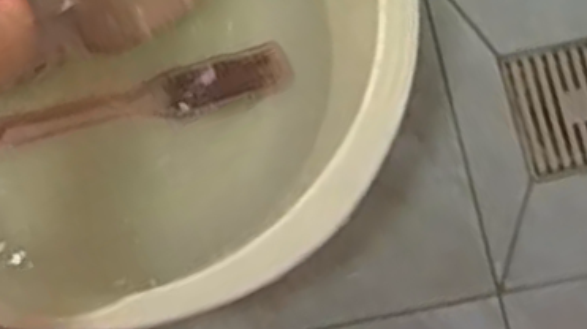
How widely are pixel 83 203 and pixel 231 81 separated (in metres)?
0.140

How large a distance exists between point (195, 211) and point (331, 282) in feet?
0.373

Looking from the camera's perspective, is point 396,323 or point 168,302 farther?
point 396,323

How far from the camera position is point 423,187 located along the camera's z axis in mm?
757

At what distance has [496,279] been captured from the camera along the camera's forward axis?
0.752m

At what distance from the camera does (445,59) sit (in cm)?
78.9

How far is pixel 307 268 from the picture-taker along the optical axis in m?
0.735

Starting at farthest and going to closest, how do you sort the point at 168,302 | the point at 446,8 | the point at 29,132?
1. the point at 446,8
2. the point at 29,132
3. the point at 168,302

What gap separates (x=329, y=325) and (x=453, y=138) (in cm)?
17.1

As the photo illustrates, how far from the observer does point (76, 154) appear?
2.412 feet

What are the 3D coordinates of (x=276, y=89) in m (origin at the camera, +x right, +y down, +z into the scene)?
(-0.013, -0.055, 0.740)

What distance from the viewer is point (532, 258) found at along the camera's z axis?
756mm

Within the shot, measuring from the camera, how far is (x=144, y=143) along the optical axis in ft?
2.427

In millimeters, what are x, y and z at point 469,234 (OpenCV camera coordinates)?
(131, 53, 754)

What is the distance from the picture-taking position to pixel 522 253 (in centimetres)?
75.7

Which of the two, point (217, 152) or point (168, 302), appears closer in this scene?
point (168, 302)

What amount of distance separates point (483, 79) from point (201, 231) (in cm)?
25.5

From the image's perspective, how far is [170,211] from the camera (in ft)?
2.358

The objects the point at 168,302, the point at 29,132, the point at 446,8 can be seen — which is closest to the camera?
the point at 168,302

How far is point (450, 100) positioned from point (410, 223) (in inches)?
4.10

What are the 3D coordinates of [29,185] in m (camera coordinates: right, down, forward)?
(-0.194, 0.016, 0.723)

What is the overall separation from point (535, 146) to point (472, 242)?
9.5 centimetres
